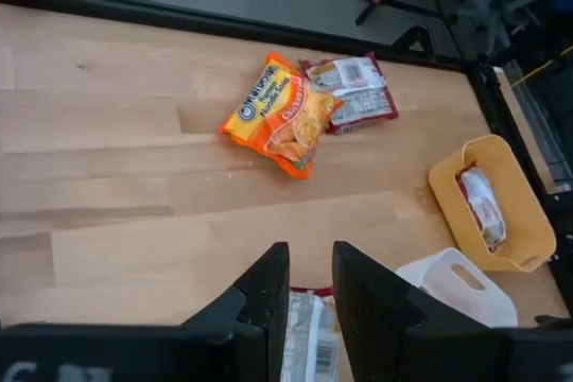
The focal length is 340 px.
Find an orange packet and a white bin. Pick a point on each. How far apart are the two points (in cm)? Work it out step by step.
Orange packet: at (277, 123), depth ≈ 40.9 cm
White bin: at (482, 301), depth ≈ 45.0 cm
Difference in the image plane ≈ 35.3 cm
Depth difference = 45.0 - 40.9 = 4.1 cm
Total distance = √(difference in the image plane² + depth difference²) = √(35.3² + 4.1²) = 35.5 cm
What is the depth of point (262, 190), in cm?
41.5
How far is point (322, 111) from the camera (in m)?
0.435
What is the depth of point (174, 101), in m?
0.397
